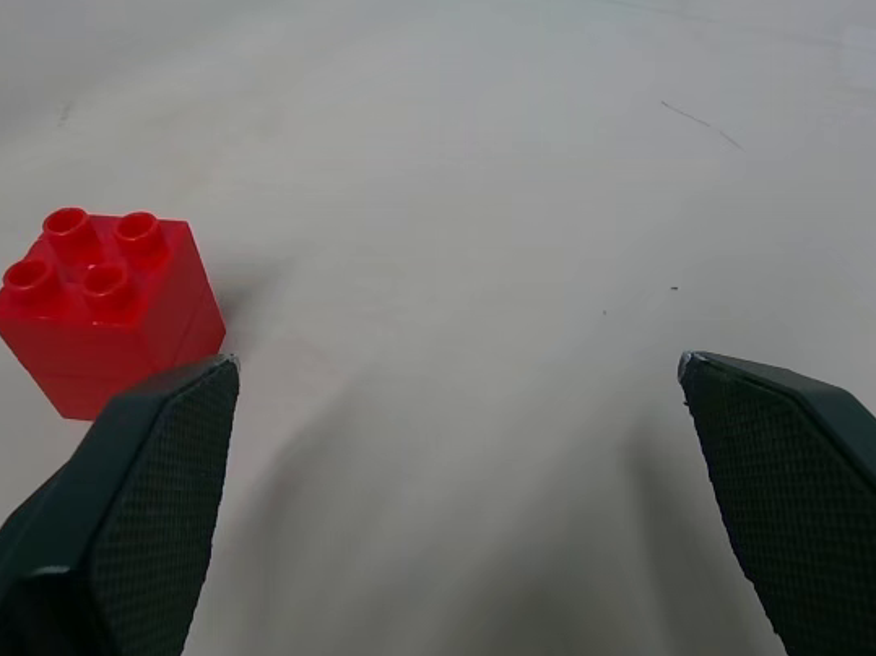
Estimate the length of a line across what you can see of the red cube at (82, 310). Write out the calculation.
Real size ≈ 4.0 cm
Edges: (11, 349), (197, 249)
Apparent size = √((197 − 11)² + (349 − 249)²) = 211 px
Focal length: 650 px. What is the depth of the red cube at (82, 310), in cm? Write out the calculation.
Distance = focal length × real size ÷ apparent size = 650 × 4.0 ÷ 211 = 12.3 cm
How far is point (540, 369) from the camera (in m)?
0.14
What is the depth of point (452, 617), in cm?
11.0
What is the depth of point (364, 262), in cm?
17.1
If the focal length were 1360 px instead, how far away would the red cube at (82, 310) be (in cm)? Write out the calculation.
Distance = focal length × real size ÷ apparent size = 1360 × 4.0 ÷ 211 = 25.8 cm
